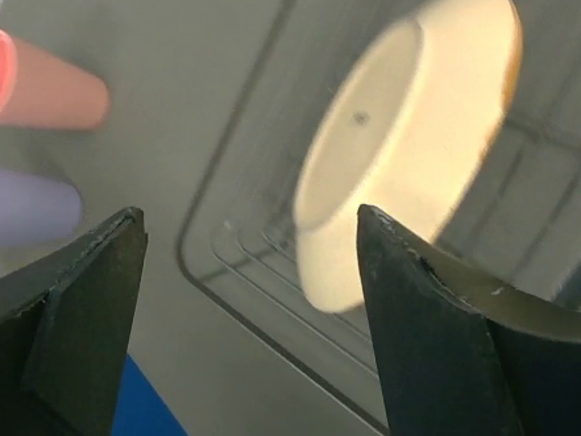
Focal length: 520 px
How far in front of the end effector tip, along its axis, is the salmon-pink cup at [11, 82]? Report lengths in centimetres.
24.4 centimetres
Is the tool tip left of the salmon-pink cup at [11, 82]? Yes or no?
no
